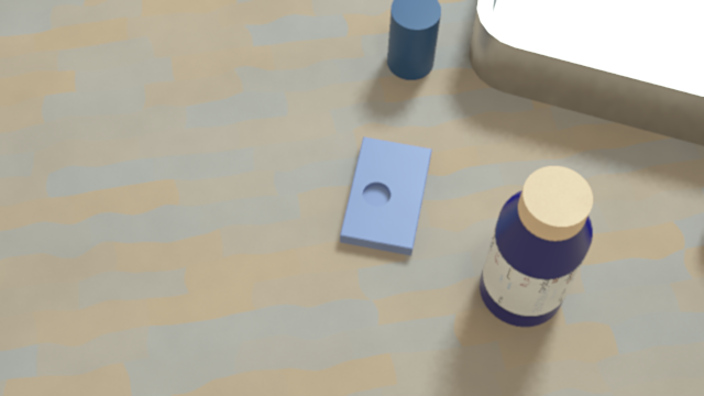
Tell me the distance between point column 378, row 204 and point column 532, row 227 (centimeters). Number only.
11.9
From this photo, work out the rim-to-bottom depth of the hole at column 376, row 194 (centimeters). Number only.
0.4
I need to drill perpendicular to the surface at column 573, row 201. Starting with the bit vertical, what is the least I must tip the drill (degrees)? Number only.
0
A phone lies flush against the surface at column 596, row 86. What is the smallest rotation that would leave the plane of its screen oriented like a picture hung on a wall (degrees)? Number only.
0
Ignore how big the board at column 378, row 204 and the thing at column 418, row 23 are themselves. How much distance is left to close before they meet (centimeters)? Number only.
4.8
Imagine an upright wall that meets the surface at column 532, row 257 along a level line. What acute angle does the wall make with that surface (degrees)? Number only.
24
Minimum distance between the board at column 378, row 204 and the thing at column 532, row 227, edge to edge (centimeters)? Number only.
3.7
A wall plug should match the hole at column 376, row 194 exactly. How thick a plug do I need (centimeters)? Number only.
1.5
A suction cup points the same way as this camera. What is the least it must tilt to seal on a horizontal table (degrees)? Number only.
29
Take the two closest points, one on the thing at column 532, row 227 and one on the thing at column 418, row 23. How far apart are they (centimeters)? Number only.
11.8
